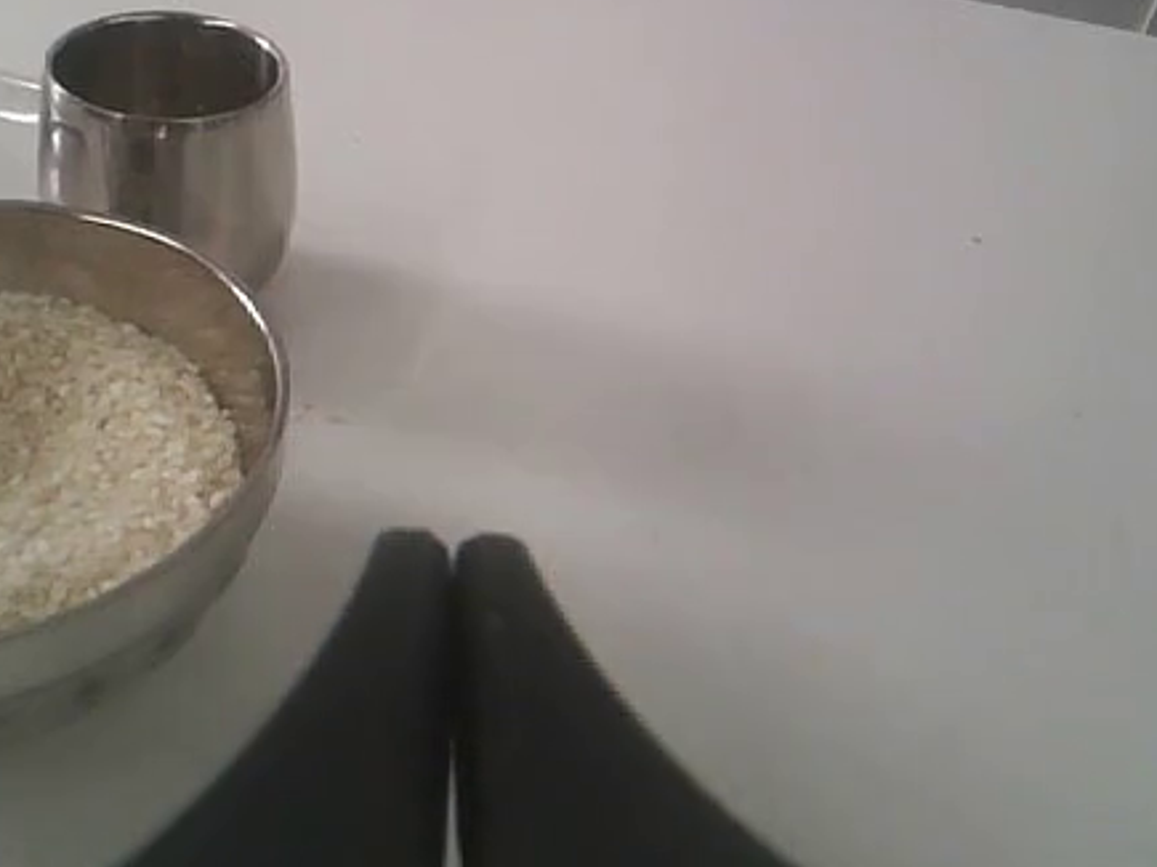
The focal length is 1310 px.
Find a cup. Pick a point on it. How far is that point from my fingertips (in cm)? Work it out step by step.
Where the fingertips would meet: pixel (439, 620), depth: about 12.0 cm
Cup: pixel (166, 136), depth: about 36.3 cm
Ahead = object depth - fingertip depth = 36.3 - 12.0 = 24.3 cm
Right of the fingertips: about -7.7 cm
Down from the fingertips: about -6.9 cm
Total distance = sqrt(ahead^2 + right^2 + down^2) = sqrt(24.3^2 + (-7.7)^2 + (-6.9)^2) = 26.4 cm
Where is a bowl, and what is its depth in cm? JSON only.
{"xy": [171, 586], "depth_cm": 26.0}
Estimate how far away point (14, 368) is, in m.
0.322
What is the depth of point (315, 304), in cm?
43.5
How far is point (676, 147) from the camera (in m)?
0.555
